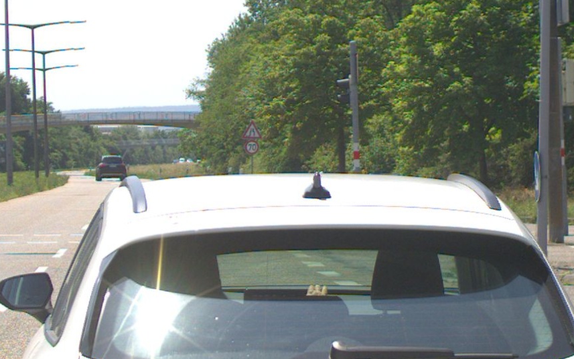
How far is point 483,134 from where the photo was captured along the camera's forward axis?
209 feet

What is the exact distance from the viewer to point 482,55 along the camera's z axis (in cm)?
6412

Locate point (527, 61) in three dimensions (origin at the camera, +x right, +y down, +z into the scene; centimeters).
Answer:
(653, -318, 6270)

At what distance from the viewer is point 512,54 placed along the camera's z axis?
62.5 meters

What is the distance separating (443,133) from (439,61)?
2.98m

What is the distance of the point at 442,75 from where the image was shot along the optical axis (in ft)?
207

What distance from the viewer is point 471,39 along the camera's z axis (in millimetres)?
64870

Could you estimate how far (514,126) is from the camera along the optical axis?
67021mm

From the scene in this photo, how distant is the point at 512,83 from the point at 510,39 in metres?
2.48

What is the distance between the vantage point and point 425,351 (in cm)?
531

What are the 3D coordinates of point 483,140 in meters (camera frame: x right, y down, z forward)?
(5.35, -1.04, 62.93)

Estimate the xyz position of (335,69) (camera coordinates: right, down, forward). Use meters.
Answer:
(1.51, -3.34, 70.80)

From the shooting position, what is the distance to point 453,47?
63239 millimetres

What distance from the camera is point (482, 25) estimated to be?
6334 cm
